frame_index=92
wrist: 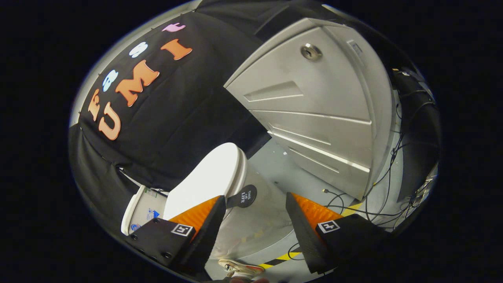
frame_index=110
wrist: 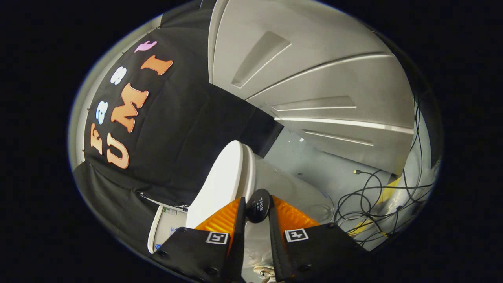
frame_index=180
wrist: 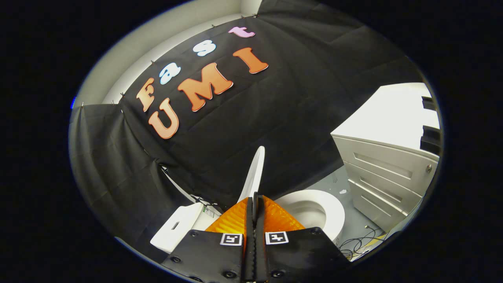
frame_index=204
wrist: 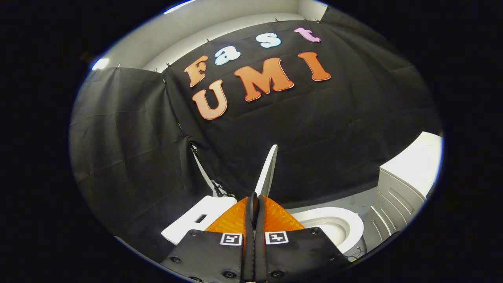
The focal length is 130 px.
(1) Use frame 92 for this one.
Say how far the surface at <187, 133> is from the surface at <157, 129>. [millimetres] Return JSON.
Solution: {"result_mm": 252}
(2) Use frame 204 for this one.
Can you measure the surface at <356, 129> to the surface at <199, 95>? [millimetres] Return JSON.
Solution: {"result_mm": 1284}
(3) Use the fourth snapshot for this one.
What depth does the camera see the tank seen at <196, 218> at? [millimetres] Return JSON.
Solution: {"result_mm": 341}
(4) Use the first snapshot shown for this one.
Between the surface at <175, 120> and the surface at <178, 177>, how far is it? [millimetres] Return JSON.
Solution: {"result_mm": 645}
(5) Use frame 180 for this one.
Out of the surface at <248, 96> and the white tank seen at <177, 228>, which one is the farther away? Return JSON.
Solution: {"result": "surface at <248, 96>"}
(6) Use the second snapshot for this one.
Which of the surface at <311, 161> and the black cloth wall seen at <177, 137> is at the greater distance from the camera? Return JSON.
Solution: {"result": "black cloth wall seen at <177, 137>"}
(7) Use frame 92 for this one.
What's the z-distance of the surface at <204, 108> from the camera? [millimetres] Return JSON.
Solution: {"result_mm": 848}
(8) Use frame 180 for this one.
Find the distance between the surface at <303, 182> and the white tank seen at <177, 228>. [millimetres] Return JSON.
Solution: {"result_mm": 1003}
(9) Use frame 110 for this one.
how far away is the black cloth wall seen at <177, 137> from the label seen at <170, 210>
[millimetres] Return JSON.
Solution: {"result_mm": 617}
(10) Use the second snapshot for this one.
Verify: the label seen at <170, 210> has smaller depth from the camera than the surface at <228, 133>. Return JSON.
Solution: {"result": true}
